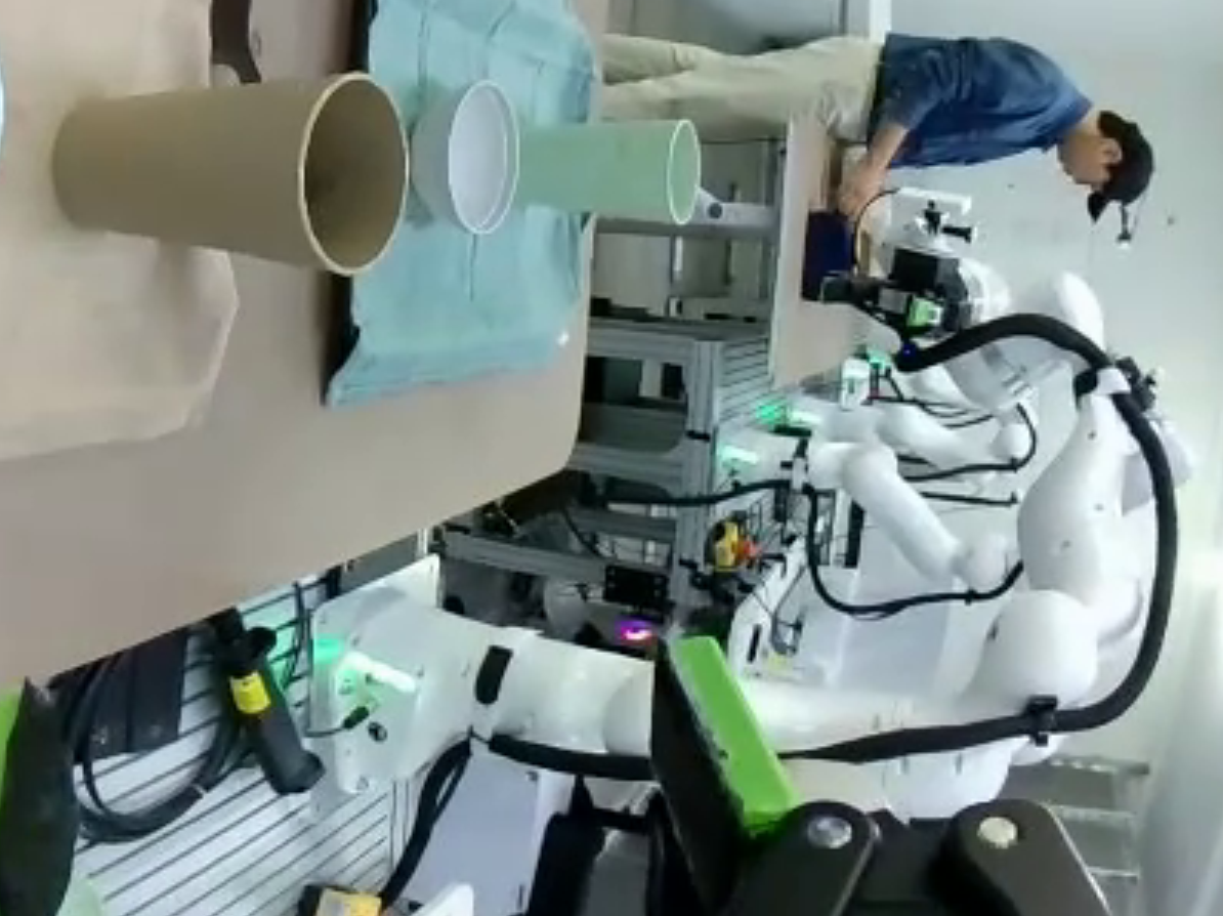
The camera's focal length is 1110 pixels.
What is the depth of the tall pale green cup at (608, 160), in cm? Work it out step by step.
True span ≈ 7.6 cm
Opposite edges: (608, 124), (608, 216)
Span in the image = 216 − 124 = 92 px
Depth = focal length × true span ÷ span in the image = 1110 × 7.6 ÷ 92 = 91.7 cm
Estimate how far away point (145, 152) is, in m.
0.487
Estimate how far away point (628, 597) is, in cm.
259.4
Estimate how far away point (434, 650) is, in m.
1.041
